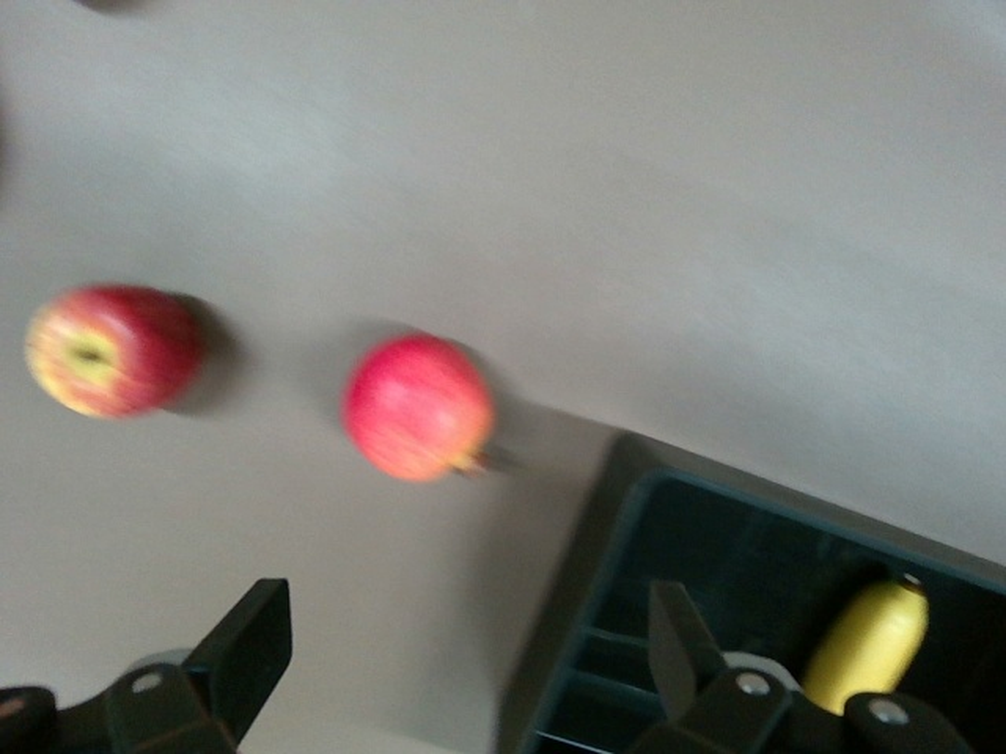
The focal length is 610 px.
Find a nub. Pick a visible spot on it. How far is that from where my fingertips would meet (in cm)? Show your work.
Where the fingertips would meet: pixel (469, 613), depth ≈ 16.4 cm
Nub: pixel (417, 406), depth ≈ 30.1 cm
Forward = object depth - fingertip depth = 30.1 - 16.4 = 13.7 cm
Right of the fingertips ≈ -3.4 cm
Down from the fingertips ≈ -5.1 cm
Distance = sqrt(forward^2 + right^2 + down^2) = sqrt(13.7^2 + (-3.4)^2 + (-5.1)^2) = 15.0 cm
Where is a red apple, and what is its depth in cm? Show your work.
Location: (107, 351)
Opposite edges: (114, 286), (114, 417)
Size in pixels = 417 - 286 = 131 px
Actual size ≈ 6.7 cm
Distance from the camera = focal length * actual size / size in pixels = 610 * 6.7 / 131 = 31.2 cm
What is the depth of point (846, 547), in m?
0.40
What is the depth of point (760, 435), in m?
0.38
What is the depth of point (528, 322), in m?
0.36
